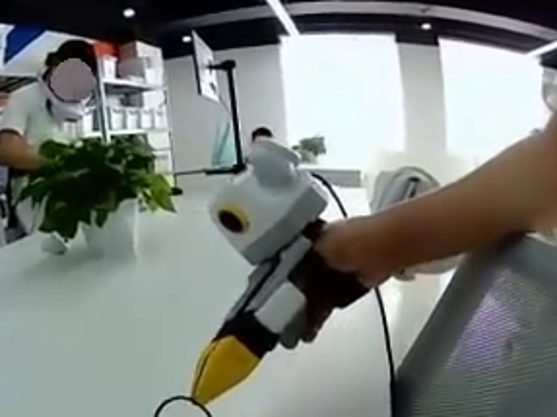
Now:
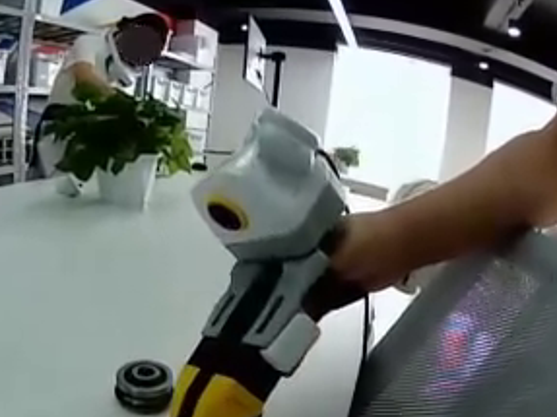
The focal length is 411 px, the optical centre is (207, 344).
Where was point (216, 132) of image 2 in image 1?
[181, 149]
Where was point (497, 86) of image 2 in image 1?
[443, 43]
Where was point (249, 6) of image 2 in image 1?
[187, 17]
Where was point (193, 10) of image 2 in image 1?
[132, 33]
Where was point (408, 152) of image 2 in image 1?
[370, 128]
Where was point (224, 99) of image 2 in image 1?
[181, 115]
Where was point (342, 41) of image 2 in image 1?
[283, 32]
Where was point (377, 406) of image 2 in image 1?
out of view
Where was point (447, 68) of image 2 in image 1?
[391, 36]
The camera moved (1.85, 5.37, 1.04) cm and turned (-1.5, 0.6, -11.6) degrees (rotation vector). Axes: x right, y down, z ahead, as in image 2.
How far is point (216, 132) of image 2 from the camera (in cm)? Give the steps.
Match in image 1: (181, 149)
Lens distortion: too large to triangulate
Depth by eye ≈ 536.3 cm
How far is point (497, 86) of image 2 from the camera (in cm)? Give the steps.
Match in image 1: (443, 43)
Lens distortion: too large to triangulate
Depth by eye ≈ 375.9 cm
